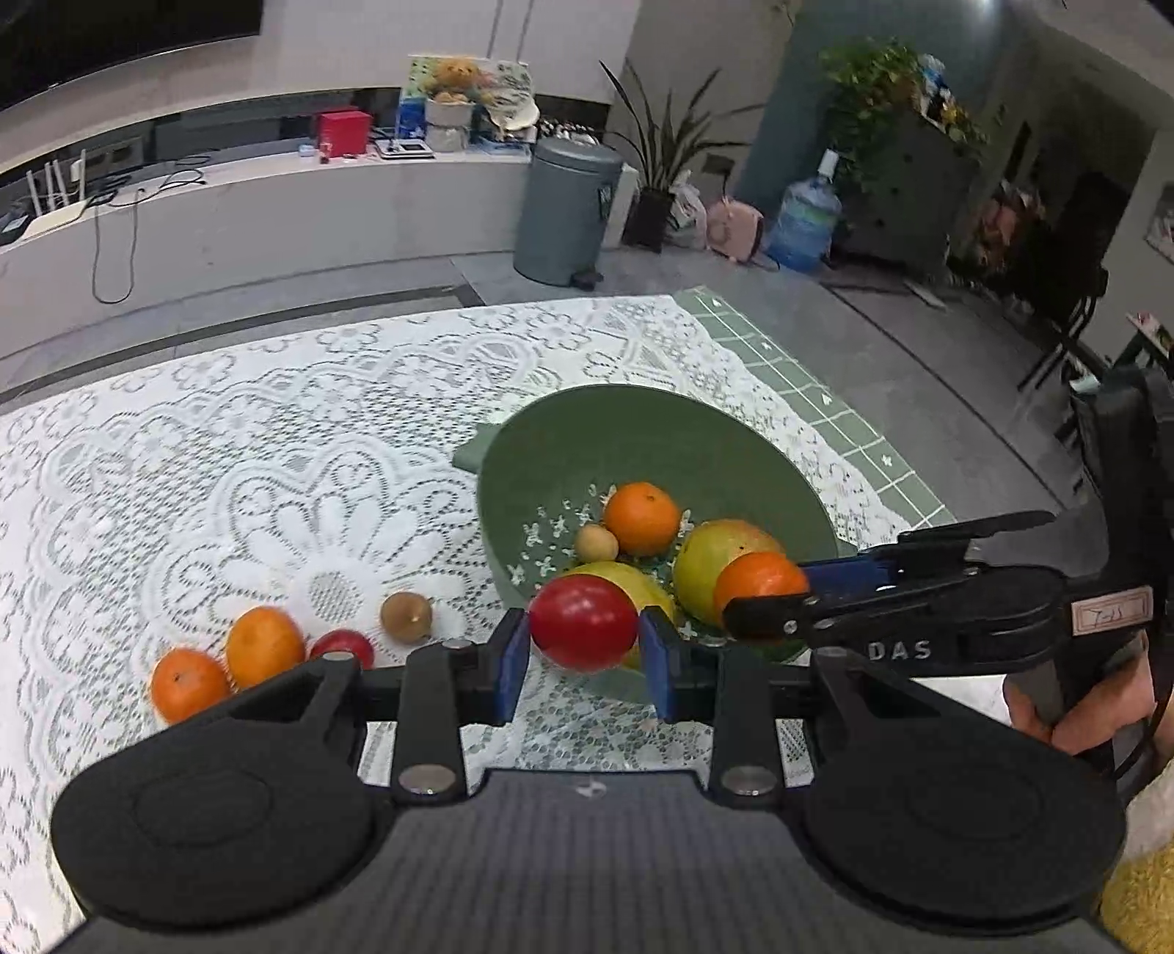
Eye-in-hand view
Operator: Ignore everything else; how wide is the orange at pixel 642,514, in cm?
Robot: 4.6 cm
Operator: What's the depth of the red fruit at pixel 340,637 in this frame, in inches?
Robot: 9.5 in
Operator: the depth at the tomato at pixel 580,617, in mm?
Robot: 148 mm
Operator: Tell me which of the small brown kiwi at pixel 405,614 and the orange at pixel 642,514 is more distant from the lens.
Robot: The orange
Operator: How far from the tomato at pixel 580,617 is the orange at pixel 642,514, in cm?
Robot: 18.4 cm
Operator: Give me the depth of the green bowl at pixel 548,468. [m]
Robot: 0.337 m
